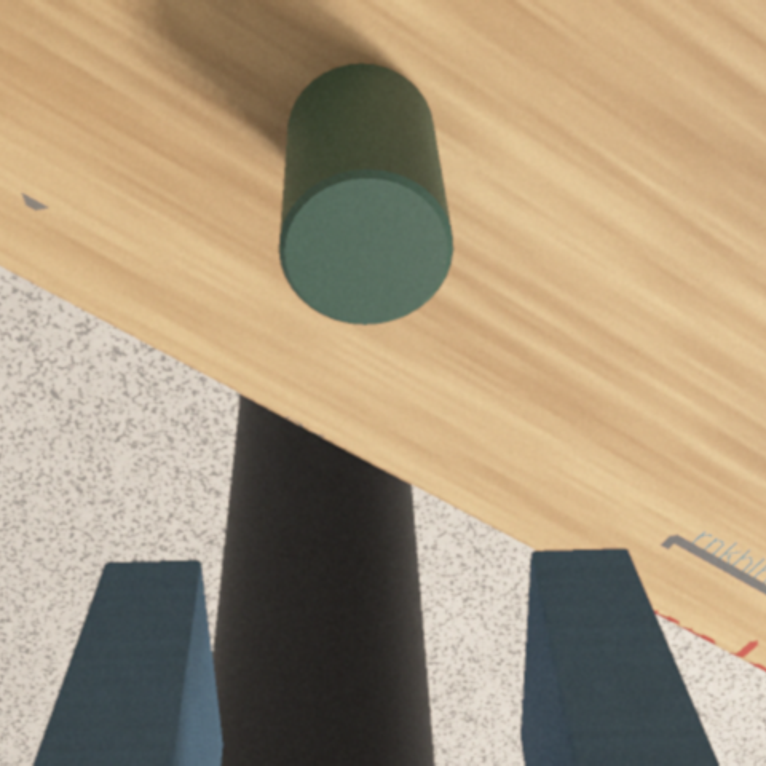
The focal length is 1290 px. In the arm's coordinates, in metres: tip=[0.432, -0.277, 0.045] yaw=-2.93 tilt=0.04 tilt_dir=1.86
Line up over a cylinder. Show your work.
Cylinder: at (364, 198)
Spot straight below the gripper: (353, 196)
Gap right in the picture ≈ 0.002 m
Gap up in the picture ≈ 0.000 m
Picture right, in the arm's axes = (cos(yaw), sin(yaw)) = (cos(-2.93), sin(-2.93)) = (-0.978, -0.210)
Picture up, in the arm's axes = (-sin(yaw), cos(yaw)) = (0.210, -0.978)
Move = gap right × picture right + gap up × picture up = 0.002 × (-0.978, -0.210) + 0.000 × (0.210, -0.978) = (-0.002, 0.000) m
Target = tip + move = (0.432, -0.277) + (-0.002, 0.000) = (0.430, -0.277) m
Length of the move = √((-0.002)² + 0.000²) = 0.002 m
Lined up to begin with (within 0.02 m)? 0.002 < 0.02, so yes
